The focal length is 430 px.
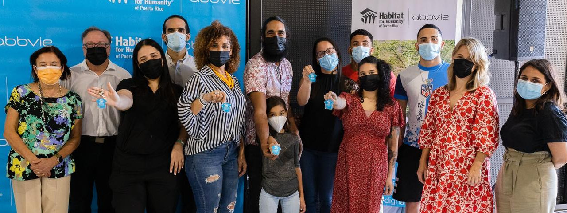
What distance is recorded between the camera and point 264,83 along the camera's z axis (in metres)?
3.09

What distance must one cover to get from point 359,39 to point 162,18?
5.55ft

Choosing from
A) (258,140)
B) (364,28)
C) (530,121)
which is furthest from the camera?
(364,28)

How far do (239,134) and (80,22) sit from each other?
175 centimetres

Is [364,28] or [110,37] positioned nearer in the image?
[110,37]

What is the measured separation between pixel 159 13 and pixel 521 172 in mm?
2998

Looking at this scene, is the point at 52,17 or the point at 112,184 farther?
the point at 52,17

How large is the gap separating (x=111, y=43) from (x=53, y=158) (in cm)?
118

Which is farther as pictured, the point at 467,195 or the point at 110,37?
the point at 110,37

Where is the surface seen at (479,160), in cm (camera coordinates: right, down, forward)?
(119, 33, 262)

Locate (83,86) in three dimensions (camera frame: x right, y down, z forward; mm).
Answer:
(-1485, -149, 3205)

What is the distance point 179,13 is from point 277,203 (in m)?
1.84

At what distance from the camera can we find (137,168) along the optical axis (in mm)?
2766

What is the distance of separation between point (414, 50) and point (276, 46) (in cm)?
171

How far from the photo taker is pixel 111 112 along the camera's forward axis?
3207 millimetres

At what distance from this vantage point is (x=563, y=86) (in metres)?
4.84

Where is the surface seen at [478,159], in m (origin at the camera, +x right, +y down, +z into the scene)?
(1.19, 0.32, 2.63)

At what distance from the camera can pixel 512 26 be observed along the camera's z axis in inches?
160

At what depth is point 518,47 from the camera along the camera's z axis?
405 centimetres

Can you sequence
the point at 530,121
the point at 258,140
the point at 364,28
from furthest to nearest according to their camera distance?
1. the point at 364,28
2. the point at 258,140
3. the point at 530,121

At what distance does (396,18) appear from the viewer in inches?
164

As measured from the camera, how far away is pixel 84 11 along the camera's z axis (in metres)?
3.57

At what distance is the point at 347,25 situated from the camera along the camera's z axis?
4168 millimetres
